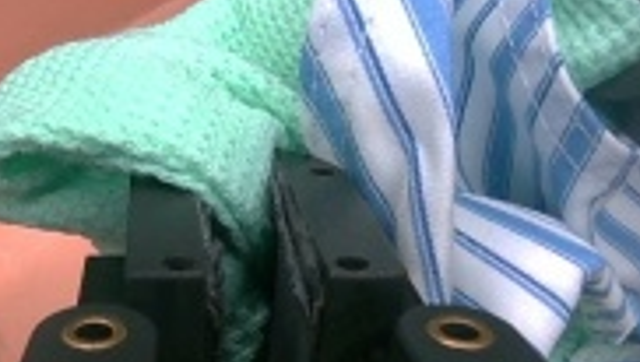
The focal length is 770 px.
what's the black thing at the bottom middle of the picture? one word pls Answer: Gripper
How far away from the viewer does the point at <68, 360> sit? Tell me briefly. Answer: Depth: 68 millimeters.
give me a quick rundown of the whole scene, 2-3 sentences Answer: A mint green textured cloth is bunched up on the left, with part of it between two black jaws. A white cloth with blue stripes hangs in folds on the right. The surface behind them is a salmon-pink colour.
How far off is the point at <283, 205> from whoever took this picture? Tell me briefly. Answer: Estimated at 98 millimeters.
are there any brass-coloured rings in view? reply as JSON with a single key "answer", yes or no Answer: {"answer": "yes"}
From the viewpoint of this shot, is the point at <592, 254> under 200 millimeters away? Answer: Yes.
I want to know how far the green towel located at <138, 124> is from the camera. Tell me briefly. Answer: Depth: 95 millimeters.
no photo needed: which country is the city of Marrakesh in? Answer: Morocco
